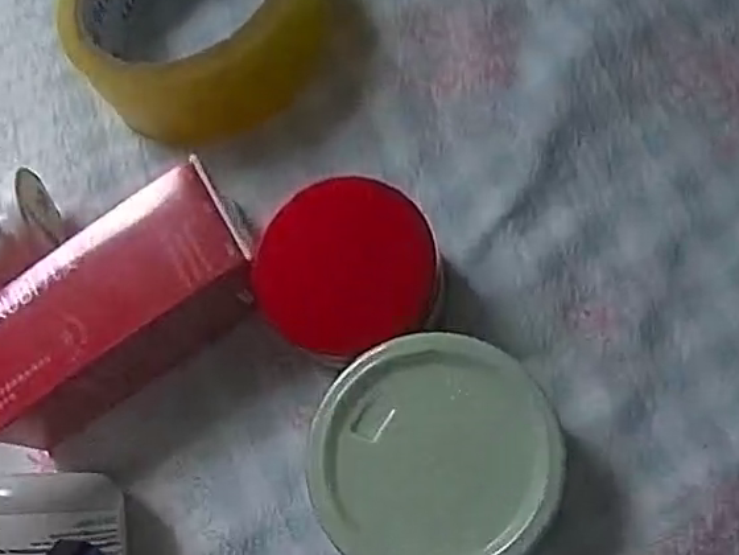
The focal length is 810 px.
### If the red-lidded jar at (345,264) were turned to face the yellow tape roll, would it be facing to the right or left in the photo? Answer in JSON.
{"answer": "left"}

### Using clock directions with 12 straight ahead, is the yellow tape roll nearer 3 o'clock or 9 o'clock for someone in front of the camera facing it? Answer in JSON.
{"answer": "3 o'clock"}

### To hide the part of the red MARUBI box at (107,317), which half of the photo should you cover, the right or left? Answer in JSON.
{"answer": "left"}

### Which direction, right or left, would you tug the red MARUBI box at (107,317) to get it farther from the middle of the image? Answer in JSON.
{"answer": "left"}

